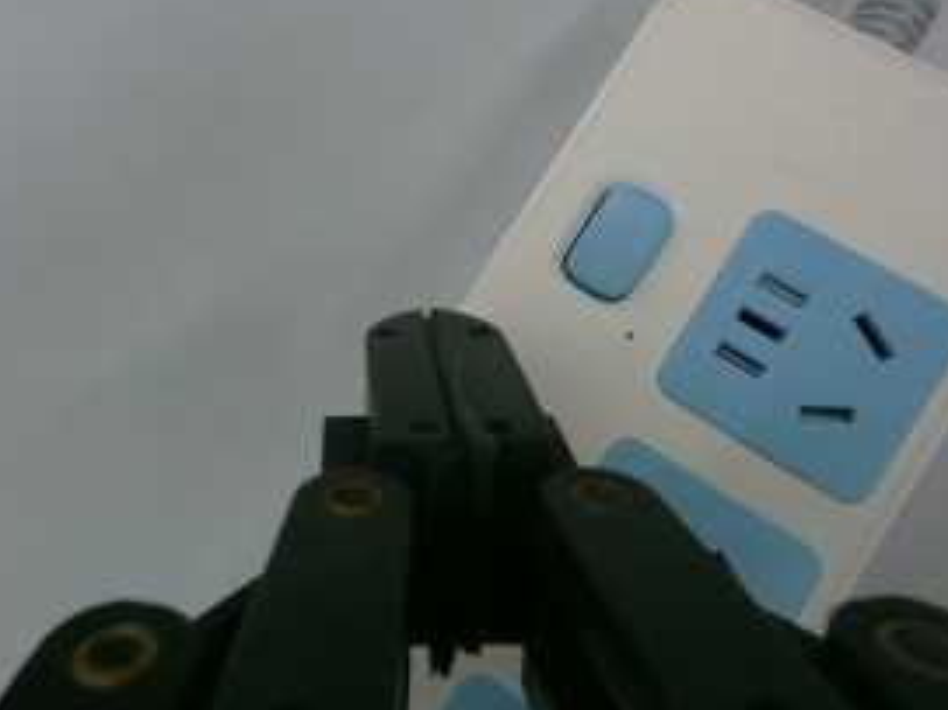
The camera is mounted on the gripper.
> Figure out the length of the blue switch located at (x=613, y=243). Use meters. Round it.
0.02
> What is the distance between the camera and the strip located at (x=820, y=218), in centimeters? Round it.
12
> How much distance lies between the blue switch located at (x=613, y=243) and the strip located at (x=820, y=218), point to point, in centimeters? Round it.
3
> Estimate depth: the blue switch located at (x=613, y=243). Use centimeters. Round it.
12
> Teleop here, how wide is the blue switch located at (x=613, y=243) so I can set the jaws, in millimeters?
12
